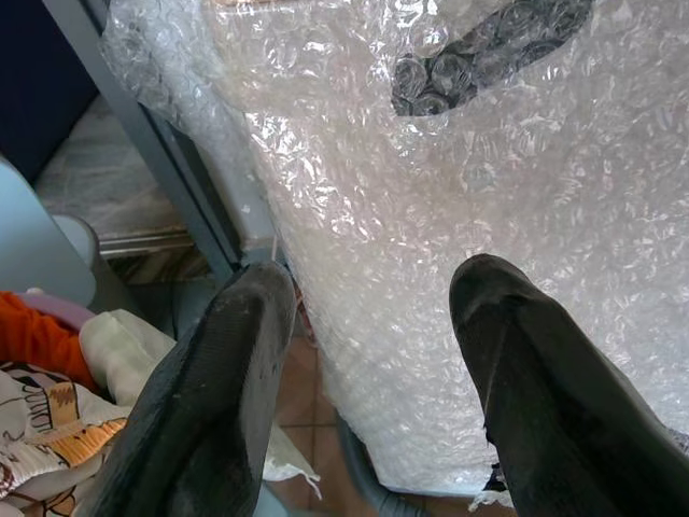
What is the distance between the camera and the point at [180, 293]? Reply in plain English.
Depth: 96.8 centimetres.

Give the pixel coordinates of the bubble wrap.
[431, 193]

